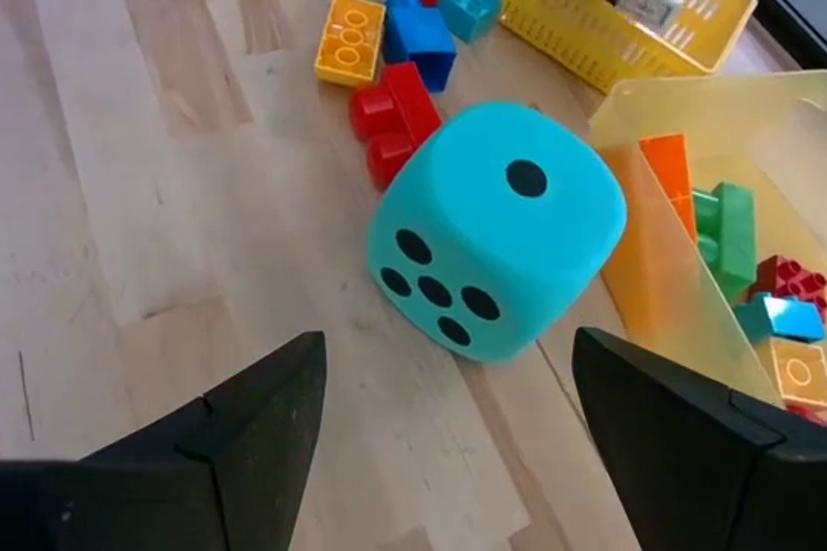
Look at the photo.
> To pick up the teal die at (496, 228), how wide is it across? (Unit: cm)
7.7 centimeters
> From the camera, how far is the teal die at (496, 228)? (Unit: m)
0.173 meters
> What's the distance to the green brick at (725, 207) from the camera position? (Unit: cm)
27.2 centimeters
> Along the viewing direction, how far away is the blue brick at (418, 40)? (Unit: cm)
27.7 centimeters
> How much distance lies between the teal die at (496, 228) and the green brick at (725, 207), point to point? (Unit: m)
0.175 meters
